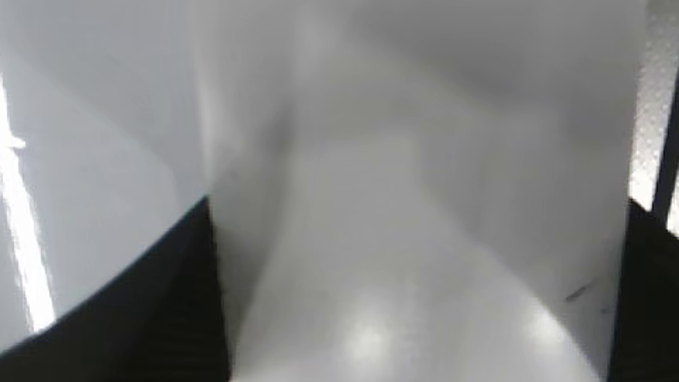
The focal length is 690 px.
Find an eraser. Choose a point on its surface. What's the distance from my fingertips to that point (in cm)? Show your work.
Where the fingertips would meet: at (416, 236), depth ~ 12.1 cm
Eraser: at (420, 103), depth ~ 9.2 cm
Ahead = object depth - fingertip depth = 9.2 - 12.1 = -2.9 cm
Right of the fingertips ~ 0.1 cm
Down from the fingertips ~ -2.4 cm
Total distance = sqrt(ahead**2 + right**2 + down**2) = sqrt((-2.9)**2 + 0.1**2 + (-2.4)**2) = 3.8 cm
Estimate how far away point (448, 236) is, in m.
0.10
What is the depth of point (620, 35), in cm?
9.0
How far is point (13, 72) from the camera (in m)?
0.12
